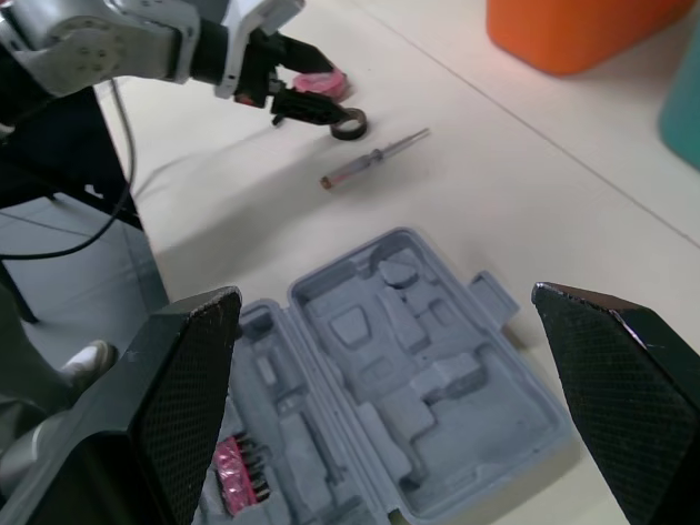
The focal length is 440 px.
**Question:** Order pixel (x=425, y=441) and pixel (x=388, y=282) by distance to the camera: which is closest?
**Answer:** pixel (x=425, y=441)

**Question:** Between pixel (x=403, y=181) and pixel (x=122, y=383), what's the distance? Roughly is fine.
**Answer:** 39 centimeters

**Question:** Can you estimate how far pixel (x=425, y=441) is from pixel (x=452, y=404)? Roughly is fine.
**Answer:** 3 centimeters

